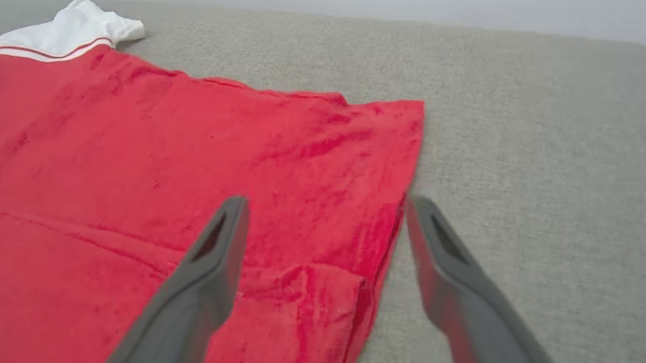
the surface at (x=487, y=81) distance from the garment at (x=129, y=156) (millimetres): 264
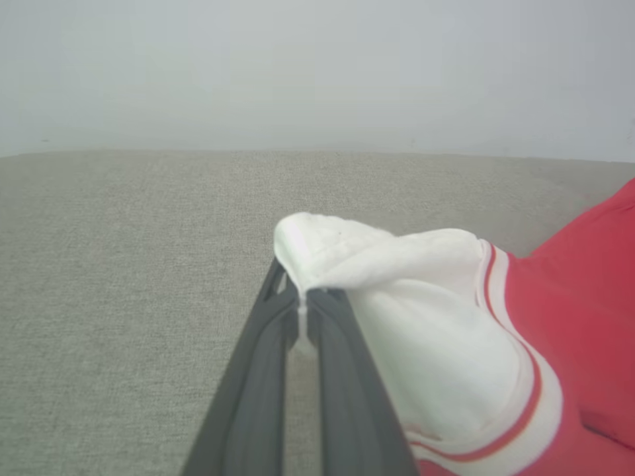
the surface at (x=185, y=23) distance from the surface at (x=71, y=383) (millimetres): 461
